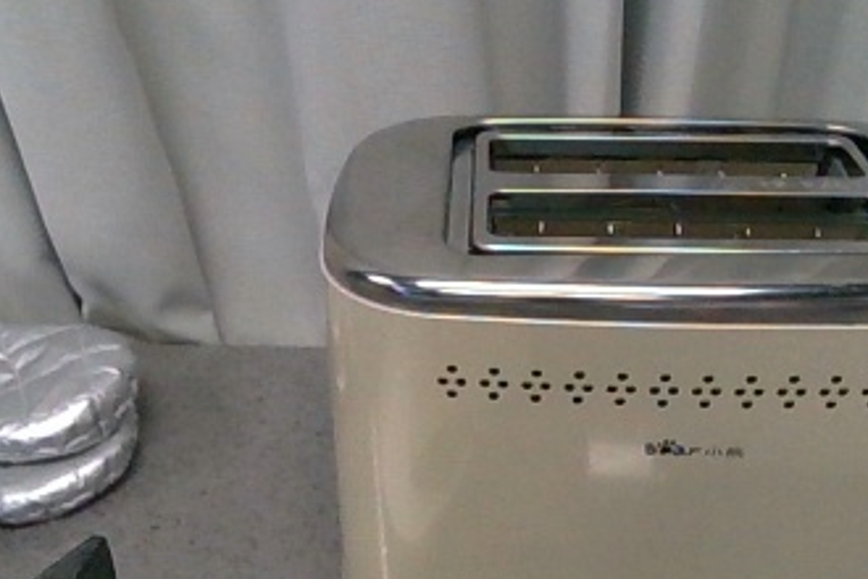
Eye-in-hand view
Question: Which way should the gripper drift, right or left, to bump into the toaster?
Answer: right

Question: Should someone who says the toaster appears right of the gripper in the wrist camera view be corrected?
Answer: no

